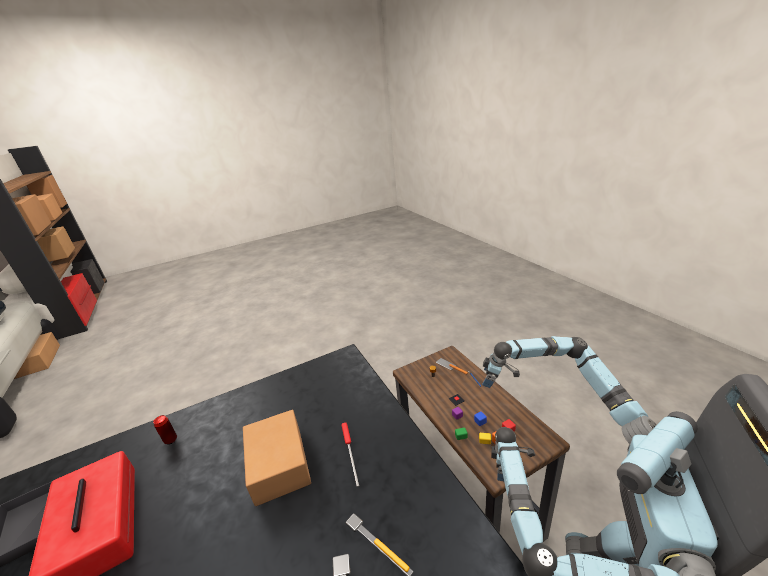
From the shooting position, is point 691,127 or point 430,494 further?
point 691,127

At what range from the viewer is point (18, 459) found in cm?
324.2

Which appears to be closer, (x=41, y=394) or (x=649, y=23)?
(x=649, y=23)

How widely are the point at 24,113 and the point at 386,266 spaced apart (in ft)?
19.293

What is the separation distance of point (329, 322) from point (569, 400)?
2.796 meters

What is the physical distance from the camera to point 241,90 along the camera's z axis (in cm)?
663.1

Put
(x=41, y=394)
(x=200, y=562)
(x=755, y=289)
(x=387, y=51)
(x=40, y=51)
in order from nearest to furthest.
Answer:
(x=200, y=562) < (x=755, y=289) < (x=41, y=394) < (x=40, y=51) < (x=387, y=51)

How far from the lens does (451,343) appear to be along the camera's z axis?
407.1 cm

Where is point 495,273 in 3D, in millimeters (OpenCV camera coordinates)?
(1637, -213, 5408)

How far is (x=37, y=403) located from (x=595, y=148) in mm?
6691

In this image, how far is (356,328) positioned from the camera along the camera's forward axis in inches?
177.61

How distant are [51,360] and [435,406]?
4.972 meters

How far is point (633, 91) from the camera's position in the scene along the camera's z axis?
3.697 metres

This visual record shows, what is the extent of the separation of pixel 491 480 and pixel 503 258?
452.2 cm

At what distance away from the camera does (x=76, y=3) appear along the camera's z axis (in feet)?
17.425

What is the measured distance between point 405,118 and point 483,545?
25.163 ft

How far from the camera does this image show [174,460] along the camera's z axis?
5.320ft

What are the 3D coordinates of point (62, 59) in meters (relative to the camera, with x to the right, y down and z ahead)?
(-4.769, -3.389, 5.463)

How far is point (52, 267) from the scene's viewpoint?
5115 mm

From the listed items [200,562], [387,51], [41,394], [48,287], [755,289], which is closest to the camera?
[200,562]

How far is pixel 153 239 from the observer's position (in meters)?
6.906

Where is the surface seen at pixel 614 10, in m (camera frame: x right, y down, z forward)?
(2.274, -2.738, 3.635)

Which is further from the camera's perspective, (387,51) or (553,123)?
(387,51)
